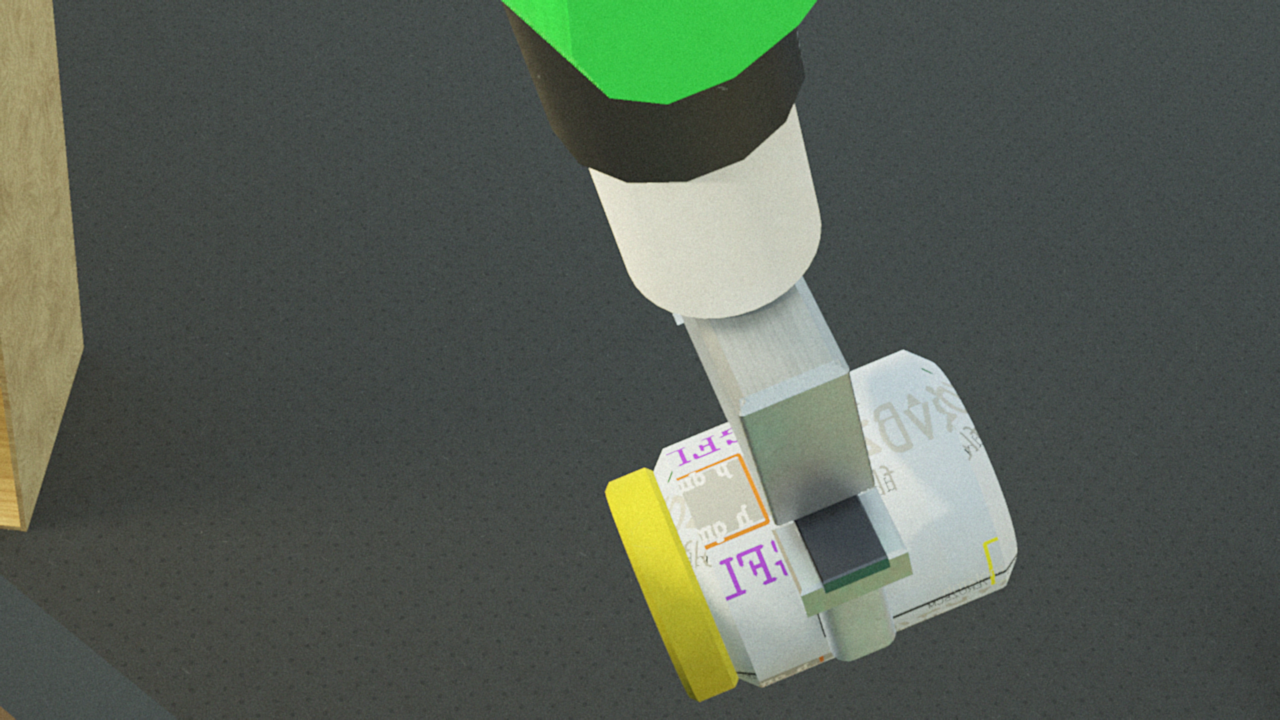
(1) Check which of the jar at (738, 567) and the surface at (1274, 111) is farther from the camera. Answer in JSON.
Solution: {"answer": "surface at (1274, 111)"}
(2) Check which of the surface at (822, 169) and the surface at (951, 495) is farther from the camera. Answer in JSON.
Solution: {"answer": "surface at (822, 169)"}
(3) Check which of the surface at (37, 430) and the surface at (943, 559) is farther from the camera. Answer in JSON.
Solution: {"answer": "surface at (37, 430)"}
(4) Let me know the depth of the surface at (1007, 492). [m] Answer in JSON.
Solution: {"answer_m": 1.97}
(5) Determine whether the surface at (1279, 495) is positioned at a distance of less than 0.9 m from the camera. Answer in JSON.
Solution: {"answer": false}
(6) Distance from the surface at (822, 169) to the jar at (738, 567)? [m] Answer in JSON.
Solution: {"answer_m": 1.83}
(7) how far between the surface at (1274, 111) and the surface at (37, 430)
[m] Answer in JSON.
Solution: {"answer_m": 1.66}
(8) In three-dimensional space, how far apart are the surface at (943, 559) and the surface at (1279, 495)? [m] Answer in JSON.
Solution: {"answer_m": 1.63}
